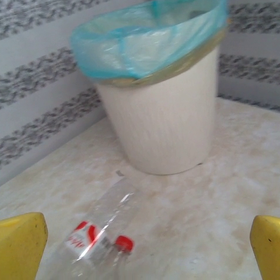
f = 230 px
Distance from the fingertips to the red-capped bottle @ column 94, row 236: 29.6 cm.
